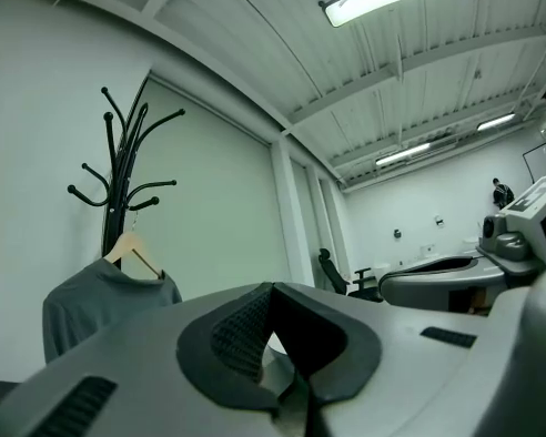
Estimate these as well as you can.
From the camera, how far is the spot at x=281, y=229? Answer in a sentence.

It's 1.86 m away.

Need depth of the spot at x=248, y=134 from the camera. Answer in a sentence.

The camera is 1.77 m from the spot at x=248, y=134.

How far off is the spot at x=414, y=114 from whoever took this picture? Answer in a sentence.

It's roughly 2.04 m from the lens.

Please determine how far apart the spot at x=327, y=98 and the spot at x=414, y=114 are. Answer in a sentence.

They're about 1.83 m apart.

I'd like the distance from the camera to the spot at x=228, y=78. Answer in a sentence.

The spot at x=228, y=78 sits about 1.17 m away.

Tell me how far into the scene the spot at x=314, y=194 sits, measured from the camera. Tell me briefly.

2.79 m.

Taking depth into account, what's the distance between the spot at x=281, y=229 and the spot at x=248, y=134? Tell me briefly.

Estimated: 1.15 m.

